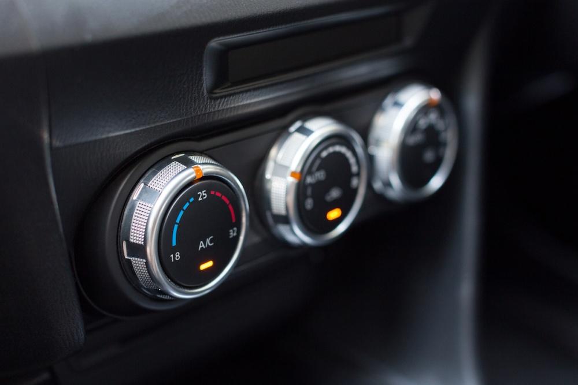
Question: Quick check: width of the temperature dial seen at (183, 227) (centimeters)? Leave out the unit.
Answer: 5.4

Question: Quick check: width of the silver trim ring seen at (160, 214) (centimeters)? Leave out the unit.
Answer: 5.3

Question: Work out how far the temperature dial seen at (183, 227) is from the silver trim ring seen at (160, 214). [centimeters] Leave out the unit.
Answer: 1.2

